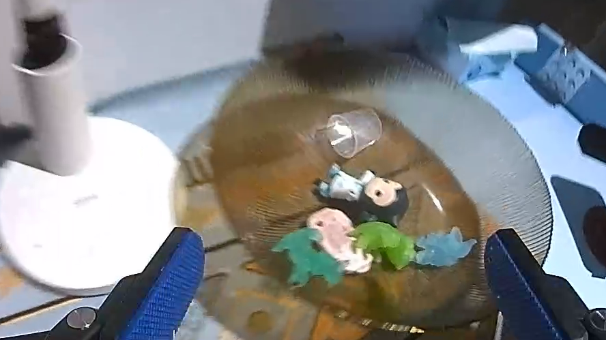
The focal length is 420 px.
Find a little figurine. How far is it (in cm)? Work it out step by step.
Pixel: (369, 199)
Opposite edges: (325, 179), (404, 214)
Span in pixels = √((404 - 325)² + (214 - 179)²) = 86 px
True span ≈ 6.9 cm
Distance from the camera = focal length × true span / span in pixels = 420 × 6.9 / 86 = 33.7 cm
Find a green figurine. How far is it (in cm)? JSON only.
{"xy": [377, 238], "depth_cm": 29.8}
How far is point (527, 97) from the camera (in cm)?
56.8
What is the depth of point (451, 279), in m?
0.310
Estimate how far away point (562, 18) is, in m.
0.840
